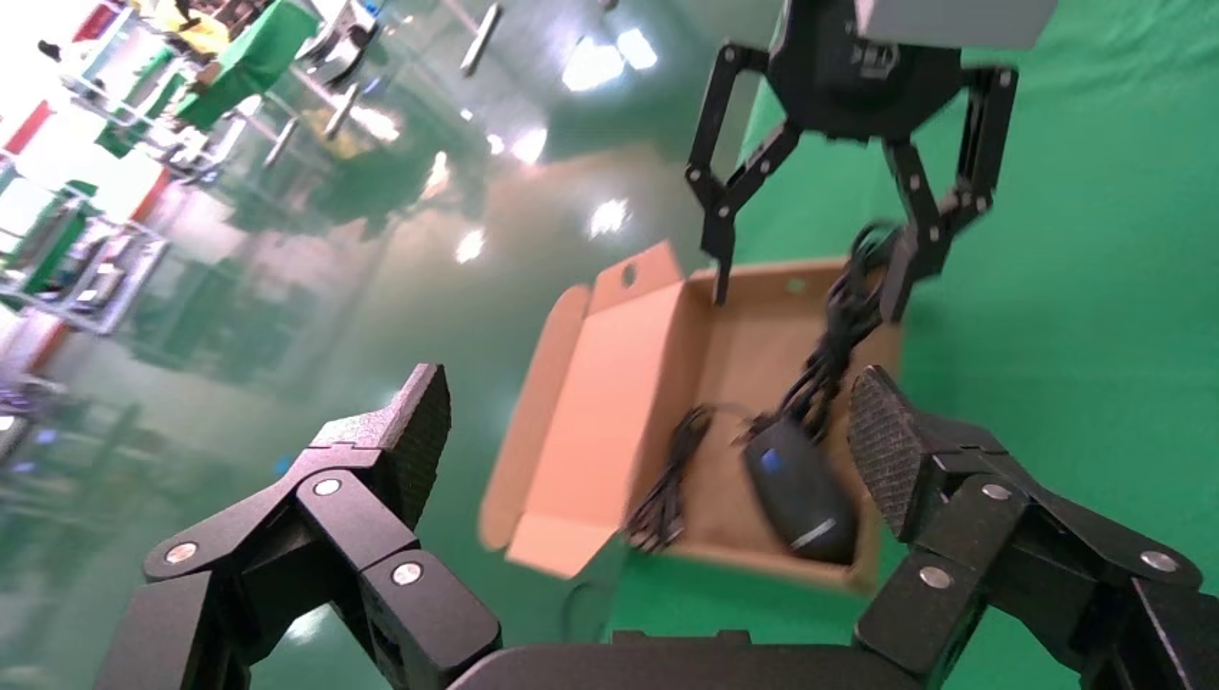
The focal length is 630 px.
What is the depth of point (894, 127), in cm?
30.2
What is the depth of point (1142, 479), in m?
0.36
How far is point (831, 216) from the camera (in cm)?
56.3
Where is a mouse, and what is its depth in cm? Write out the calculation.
Pixel: (798, 488)
Opposite edges: (765, 426), (836, 563)
Span in pixels = sqrt((836 - 765)^2 + (563 - 426)^2) = 154 px
Real span: about 10.2 cm
Distance from the camera = focal length * real span / span in pixels = 630 * 10.2 / 154 = 41.7 cm
